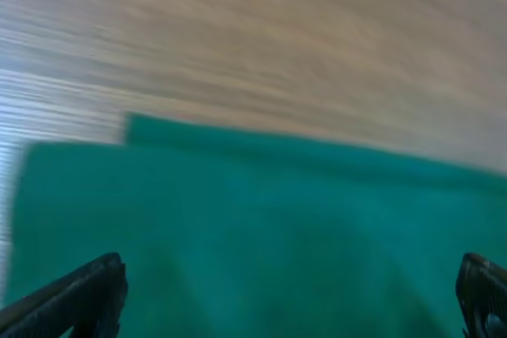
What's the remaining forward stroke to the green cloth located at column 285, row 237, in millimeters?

The green cloth located at column 285, row 237 is 83 millimeters ahead.

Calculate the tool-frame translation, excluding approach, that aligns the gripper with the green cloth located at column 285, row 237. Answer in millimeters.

You'd move 4 millimeters to the left and 59 millimeters down.

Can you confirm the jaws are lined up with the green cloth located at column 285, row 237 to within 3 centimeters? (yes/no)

no

